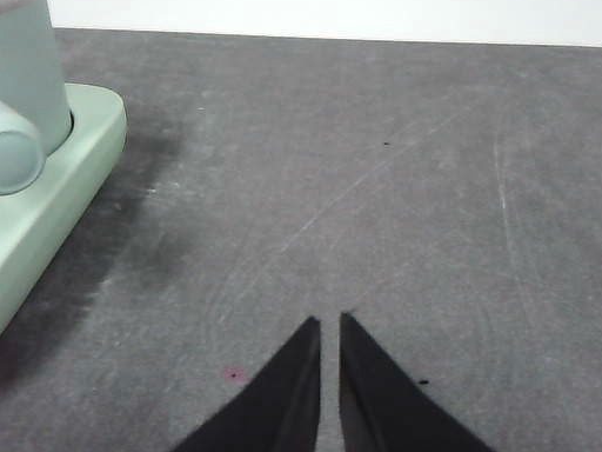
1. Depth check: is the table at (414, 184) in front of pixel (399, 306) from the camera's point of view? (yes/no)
no
